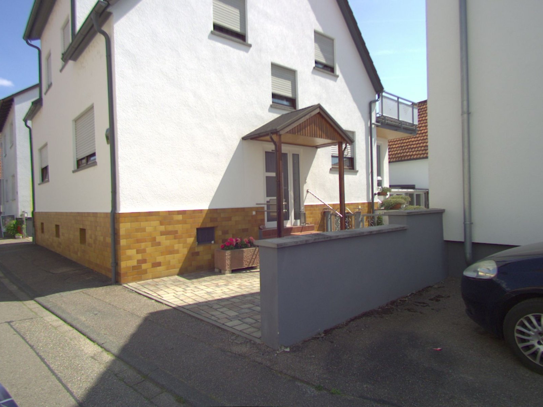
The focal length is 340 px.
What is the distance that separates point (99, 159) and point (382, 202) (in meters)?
10.2

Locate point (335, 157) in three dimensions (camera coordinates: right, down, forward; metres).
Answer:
(2.00, -1.42, 10.86)

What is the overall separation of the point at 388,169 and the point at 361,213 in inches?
257

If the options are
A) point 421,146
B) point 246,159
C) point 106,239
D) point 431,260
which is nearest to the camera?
point 431,260

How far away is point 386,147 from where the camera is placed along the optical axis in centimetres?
1499

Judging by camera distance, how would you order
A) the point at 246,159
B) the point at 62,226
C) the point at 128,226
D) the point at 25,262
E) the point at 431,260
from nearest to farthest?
1. the point at 431,260
2. the point at 128,226
3. the point at 246,159
4. the point at 25,262
5. the point at 62,226

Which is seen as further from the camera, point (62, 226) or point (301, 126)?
point (62, 226)

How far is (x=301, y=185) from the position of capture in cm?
959

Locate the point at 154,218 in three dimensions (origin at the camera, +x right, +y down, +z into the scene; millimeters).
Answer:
(-2286, 287, 6467)

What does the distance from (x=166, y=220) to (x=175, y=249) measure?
610 mm

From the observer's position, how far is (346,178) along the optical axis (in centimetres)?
1090

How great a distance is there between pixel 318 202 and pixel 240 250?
3.55m

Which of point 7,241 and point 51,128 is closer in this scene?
point 51,128

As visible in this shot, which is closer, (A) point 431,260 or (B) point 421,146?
(A) point 431,260

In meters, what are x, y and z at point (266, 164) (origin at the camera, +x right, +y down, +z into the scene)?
(-0.12, -0.97, 8.72)

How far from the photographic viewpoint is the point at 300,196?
31.6 feet

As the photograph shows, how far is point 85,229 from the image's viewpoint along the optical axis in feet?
26.8

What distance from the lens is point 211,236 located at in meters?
7.71

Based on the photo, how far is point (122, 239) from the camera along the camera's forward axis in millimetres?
6056

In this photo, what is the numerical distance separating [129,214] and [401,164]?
20090 millimetres

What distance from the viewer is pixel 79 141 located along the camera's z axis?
27.4 feet

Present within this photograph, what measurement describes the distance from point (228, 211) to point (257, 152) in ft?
5.51

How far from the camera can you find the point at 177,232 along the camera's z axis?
6854mm
